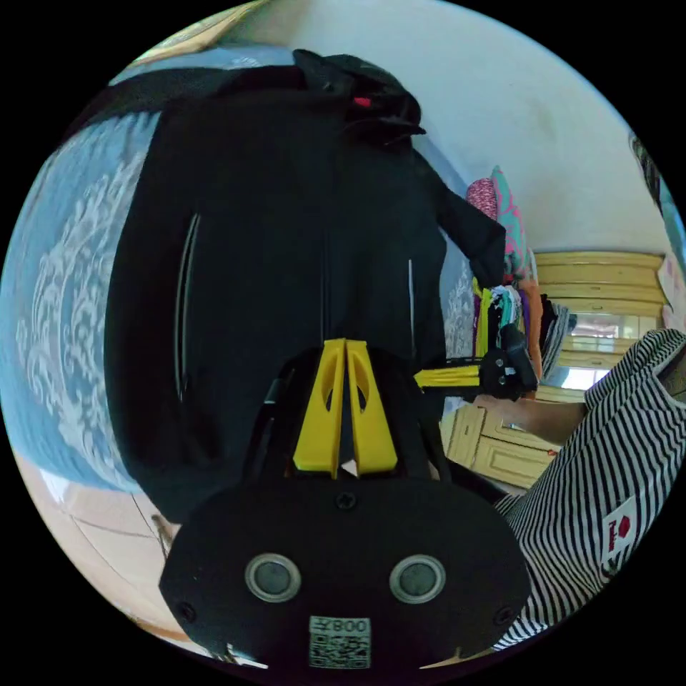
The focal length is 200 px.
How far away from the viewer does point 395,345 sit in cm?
32.6

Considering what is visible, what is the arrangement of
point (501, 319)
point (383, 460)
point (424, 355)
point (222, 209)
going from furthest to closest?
point (501, 319), point (424, 355), point (222, 209), point (383, 460)

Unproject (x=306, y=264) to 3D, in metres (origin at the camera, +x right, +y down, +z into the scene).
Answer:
(-0.048, -0.105, 0.234)

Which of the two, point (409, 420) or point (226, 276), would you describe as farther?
point (226, 276)

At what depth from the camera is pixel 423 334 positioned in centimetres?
37.5

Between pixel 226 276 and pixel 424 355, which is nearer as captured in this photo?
pixel 226 276

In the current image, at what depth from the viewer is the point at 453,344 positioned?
0.539 meters

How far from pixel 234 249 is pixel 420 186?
44.3 cm

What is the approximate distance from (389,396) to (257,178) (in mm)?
288

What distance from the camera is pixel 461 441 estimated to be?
5.163 feet

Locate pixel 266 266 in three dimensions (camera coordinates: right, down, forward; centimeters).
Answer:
(-8.9, -9.3, 20.6)

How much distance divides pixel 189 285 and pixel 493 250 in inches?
31.73

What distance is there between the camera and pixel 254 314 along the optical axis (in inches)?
8.05

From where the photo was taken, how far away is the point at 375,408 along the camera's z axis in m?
0.081

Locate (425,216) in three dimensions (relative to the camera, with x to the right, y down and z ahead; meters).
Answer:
(0.171, -0.283, 0.356)

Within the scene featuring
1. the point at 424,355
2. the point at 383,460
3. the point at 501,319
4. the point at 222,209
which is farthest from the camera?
the point at 501,319

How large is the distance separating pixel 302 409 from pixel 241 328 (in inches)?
6.17

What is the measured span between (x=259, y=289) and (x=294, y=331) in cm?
6.2

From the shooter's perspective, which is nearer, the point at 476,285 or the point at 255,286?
the point at 255,286

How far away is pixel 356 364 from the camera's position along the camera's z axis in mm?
109

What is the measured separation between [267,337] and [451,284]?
52.7 cm

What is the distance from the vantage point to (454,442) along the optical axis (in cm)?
162.3

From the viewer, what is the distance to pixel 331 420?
0.077 m
